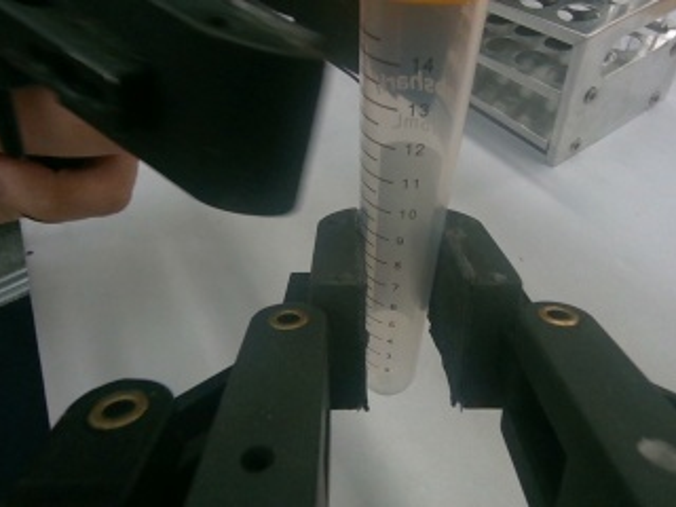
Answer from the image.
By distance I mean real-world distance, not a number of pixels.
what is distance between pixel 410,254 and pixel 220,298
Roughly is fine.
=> Approx. 16 cm
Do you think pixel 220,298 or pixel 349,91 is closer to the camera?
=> Pixel 220,298
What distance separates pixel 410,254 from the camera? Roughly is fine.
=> Approx. 8 cm
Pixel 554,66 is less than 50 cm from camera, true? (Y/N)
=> Y
